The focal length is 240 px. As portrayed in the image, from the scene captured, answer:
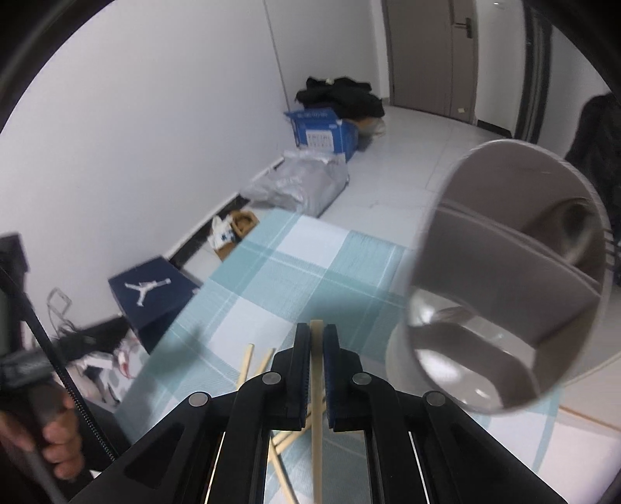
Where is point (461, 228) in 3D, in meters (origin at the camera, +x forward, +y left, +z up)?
(0.089, -0.062, 0.018)

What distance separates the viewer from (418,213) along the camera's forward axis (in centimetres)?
89.9

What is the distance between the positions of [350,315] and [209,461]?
18.4 centimetres

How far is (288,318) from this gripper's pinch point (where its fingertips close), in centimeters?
10.4

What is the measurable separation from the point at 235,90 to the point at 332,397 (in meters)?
1.108

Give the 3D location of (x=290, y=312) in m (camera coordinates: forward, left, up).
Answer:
(0.231, 0.026, -0.043)

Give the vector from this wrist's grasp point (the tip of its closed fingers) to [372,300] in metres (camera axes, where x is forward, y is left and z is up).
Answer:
(0.096, -0.052, 0.006)

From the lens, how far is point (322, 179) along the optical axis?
918 mm

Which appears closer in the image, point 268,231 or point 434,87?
point 268,231

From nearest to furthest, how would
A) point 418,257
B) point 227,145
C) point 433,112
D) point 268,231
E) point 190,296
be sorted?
point 418,257 → point 268,231 → point 190,296 → point 227,145 → point 433,112

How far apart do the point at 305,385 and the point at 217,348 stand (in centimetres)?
17.4

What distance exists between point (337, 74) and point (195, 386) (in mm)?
1789

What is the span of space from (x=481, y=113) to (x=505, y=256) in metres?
2.393

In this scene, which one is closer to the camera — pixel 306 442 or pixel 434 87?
pixel 306 442

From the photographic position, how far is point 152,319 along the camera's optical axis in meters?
0.509

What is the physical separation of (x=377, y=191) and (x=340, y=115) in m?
0.420

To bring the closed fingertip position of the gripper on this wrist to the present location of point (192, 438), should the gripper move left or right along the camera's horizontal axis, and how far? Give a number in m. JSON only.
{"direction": "left", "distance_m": 0.035}

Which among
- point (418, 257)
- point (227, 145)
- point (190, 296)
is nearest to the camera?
point (418, 257)

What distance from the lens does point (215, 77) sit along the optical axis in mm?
649

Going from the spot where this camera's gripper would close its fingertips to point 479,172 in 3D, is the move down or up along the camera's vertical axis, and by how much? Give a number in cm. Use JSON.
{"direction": "up", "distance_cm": 8.0}

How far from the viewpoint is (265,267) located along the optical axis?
27.0 cm

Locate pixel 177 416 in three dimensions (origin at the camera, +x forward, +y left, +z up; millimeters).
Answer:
(53, 42, -45)

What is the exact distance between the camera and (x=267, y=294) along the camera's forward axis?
248 mm

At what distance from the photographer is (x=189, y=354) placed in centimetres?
21.5

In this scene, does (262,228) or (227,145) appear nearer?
(262,228)

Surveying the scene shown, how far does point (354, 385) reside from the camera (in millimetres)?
72

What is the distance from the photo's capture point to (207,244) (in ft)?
3.138
